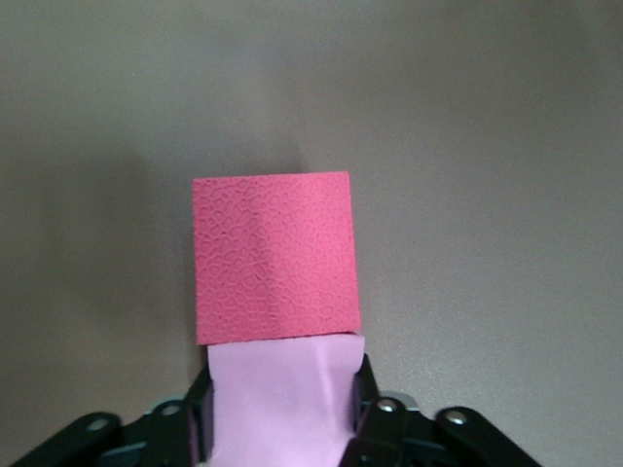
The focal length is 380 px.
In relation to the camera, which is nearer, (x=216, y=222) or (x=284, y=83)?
(x=216, y=222)

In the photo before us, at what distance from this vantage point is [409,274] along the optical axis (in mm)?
199

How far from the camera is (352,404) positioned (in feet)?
0.45

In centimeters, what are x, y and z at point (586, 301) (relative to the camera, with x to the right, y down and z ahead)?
(14.6, 3.6, 20.0)

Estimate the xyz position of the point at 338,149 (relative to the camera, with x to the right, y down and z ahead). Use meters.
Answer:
(0.013, -0.047, 0.206)

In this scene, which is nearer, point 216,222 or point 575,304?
point 216,222

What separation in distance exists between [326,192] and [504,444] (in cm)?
9.5

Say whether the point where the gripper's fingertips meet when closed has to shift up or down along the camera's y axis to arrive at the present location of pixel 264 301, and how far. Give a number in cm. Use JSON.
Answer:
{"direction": "up", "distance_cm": 3.6}

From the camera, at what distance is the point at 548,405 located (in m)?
0.19

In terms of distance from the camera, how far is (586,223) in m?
0.20

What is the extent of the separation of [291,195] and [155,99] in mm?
117

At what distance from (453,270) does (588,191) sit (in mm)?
90

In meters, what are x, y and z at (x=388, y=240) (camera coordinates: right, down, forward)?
(0.040, 0.003, 0.201)

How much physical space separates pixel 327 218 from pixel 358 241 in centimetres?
6.2

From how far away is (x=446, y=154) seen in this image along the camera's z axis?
207mm

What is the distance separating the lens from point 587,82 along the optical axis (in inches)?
8.49

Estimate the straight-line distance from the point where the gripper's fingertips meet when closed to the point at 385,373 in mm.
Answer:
57

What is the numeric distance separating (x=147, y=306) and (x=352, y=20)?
194mm

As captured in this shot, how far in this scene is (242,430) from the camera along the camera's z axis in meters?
0.13

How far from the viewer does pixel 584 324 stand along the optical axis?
0.20m

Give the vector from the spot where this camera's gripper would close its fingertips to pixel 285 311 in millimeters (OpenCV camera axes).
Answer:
(1, -32, -27)

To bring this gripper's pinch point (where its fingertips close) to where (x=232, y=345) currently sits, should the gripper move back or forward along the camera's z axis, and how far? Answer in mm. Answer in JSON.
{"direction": "back", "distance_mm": 30}

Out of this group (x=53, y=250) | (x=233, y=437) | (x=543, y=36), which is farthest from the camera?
(x=543, y=36)

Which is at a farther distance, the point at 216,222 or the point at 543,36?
the point at 543,36

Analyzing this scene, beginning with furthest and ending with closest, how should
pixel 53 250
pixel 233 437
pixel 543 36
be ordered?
pixel 543 36 > pixel 53 250 > pixel 233 437

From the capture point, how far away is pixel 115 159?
0.20 metres

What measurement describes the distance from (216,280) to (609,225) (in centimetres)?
21.1
